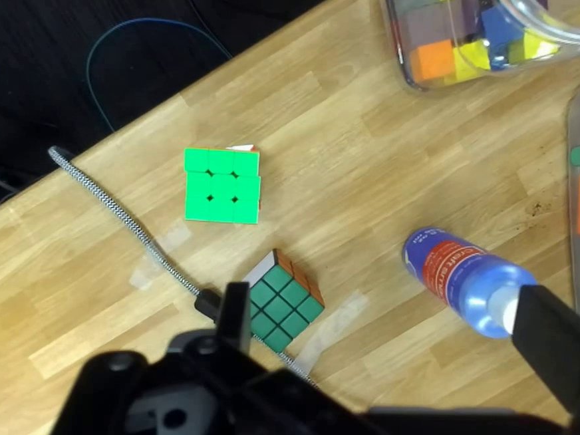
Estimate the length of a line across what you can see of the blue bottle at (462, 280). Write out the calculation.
Real span ≈ 4.7 cm
Opposite edges: (449, 306), (479, 247)
Apparent span = sqrt((479 - 449)^2 + (306 - 247)^2) = 66 px
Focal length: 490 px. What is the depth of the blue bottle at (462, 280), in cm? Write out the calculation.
Depth = focal length * real span / apparent span = 490 * 4.7 / 66 = 34.9 cm
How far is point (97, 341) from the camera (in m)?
0.44
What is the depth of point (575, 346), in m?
0.13
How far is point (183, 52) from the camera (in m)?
1.08
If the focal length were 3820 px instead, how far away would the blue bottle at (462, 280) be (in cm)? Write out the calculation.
Depth = focal length * real span / apparent span = 3820 * 4.7 / 66 = 272.0 cm
